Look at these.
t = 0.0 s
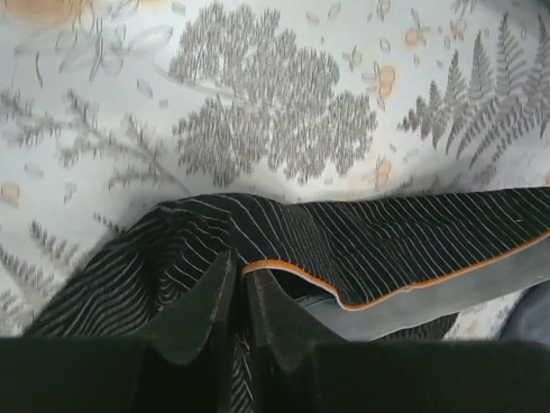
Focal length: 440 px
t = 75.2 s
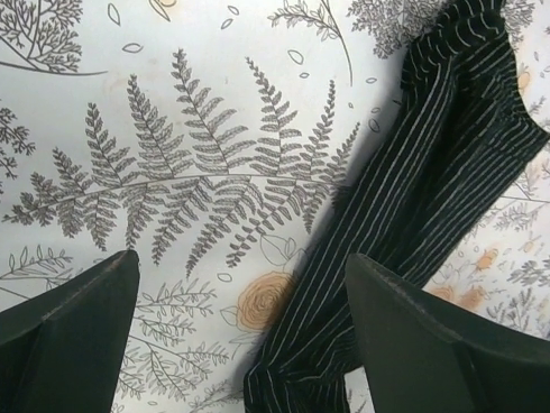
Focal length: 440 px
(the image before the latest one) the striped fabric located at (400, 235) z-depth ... 271 millimeters
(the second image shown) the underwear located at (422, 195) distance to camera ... 229 millimeters
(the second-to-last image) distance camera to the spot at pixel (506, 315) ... 461 millimeters
